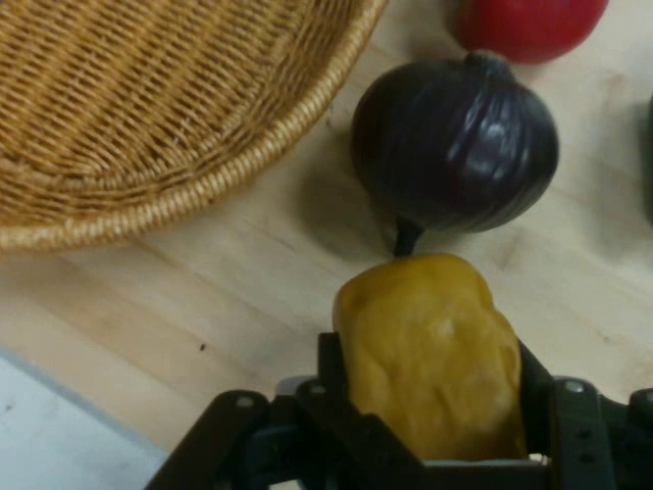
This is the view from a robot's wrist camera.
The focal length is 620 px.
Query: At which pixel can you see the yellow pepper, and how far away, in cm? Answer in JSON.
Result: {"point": [435, 352], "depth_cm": 15.3}
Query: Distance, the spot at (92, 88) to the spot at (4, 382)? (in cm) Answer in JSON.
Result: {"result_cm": 14.3}
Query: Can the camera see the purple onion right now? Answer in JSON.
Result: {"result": true}
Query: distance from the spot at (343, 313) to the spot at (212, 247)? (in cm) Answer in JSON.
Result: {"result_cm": 13.2}
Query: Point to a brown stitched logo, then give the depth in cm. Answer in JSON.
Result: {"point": null, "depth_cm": null}
